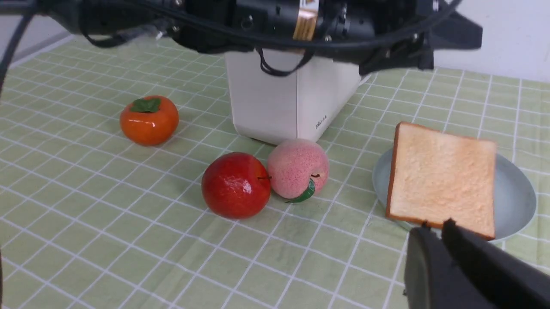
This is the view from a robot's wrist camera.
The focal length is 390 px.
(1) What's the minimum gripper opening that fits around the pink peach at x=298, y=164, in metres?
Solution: 0.076 metres.
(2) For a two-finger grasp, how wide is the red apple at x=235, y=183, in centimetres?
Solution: 8.1 centimetres.
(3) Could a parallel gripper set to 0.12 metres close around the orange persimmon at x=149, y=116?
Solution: Yes.
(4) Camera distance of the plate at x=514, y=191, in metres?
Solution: 0.483 metres.
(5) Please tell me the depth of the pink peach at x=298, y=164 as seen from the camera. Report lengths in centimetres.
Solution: 45.8 centimetres.
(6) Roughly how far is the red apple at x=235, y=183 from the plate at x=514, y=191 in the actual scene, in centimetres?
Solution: 34.2 centimetres.
